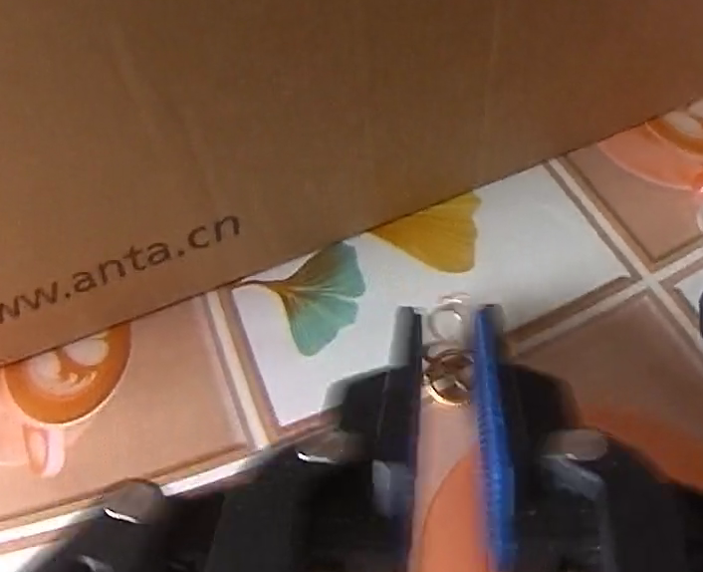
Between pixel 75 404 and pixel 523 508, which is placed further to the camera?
pixel 75 404

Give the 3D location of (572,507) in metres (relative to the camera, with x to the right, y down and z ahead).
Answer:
(0.028, 0.030, 0.074)

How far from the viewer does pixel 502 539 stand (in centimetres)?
7.2

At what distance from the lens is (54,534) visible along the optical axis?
11.7cm

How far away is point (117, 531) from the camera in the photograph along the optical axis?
7.0 cm

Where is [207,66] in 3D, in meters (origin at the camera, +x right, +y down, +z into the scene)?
(-0.025, -0.036, 0.098)

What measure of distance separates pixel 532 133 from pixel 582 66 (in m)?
0.02

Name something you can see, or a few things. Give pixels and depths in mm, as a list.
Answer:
- cardboard box (280, 30): 98 mm
- patterned tablecloth (678, 249): 142 mm
- small gold trinket (446, 376): 131 mm

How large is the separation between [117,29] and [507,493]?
3.48 inches

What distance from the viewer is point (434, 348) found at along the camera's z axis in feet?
0.44

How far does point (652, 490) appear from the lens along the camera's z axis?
0.222 ft

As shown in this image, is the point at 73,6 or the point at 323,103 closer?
the point at 73,6

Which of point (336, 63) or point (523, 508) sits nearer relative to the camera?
point (523, 508)

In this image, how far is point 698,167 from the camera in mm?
156

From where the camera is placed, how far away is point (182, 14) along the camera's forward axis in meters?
0.09

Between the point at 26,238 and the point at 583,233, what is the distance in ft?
0.43

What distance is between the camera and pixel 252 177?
124 millimetres
